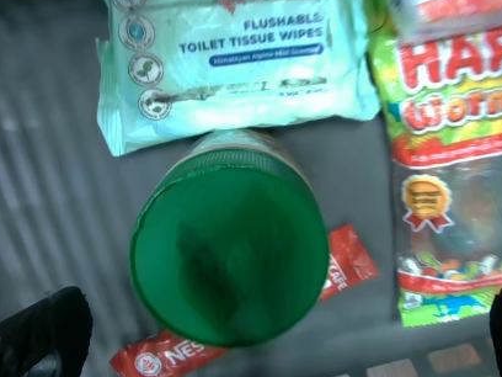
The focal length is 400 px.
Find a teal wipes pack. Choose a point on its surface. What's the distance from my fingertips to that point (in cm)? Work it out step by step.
Where the fingertips would meet: at (292, 309), depth ~ 9.5 cm
Teal wipes pack: at (233, 53), depth ~ 17.1 cm
Ahead = object depth - fingertip depth = 17.1 - 9.5 = 7.6 cm
Right of the fingertips ~ -2.6 cm
Down from the fingertips ~ -8.3 cm
Straight-line distance = sqrt(ahead**2 + right**2 + down**2) = sqrt(7.6**2 + (-2.6)**2 + (-8.3)**2) = 11.6 cm
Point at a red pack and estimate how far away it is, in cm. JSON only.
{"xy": [159, 359], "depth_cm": 21.3}
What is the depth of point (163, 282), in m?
0.12
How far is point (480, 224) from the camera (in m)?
0.20
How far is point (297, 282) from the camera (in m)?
0.12
